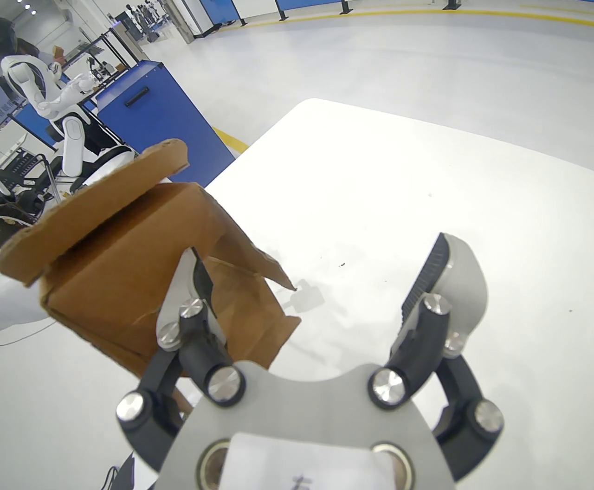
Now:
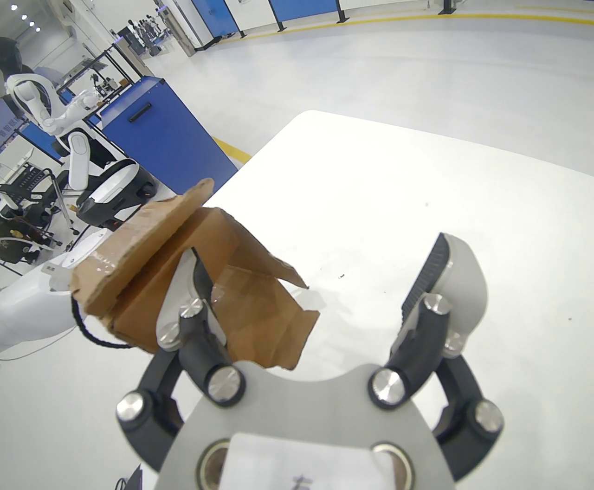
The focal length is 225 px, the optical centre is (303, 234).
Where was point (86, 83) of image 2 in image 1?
[82, 67]
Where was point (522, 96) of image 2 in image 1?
[524, 94]
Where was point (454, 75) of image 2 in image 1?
[456, 71]
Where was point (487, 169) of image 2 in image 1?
[491, 161]
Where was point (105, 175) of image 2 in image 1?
[100, 161]
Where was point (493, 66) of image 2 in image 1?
[495, 63]
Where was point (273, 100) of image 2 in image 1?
[273, 91]
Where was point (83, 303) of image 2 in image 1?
moved
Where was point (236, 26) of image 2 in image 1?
[237, 14]
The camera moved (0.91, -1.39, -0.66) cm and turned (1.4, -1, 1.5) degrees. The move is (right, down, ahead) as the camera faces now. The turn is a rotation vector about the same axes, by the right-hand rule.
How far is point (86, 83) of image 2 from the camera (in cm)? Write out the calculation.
Match in image 1: (82, 67)
Lens distortion: too large to triangulate
Estimated depth ≈ 305.3 cm
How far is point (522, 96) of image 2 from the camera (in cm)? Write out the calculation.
Match in image 1: (524, 94)
Lens distortion: too large to triangulate
Estimated depth ≈ 132.8 cm
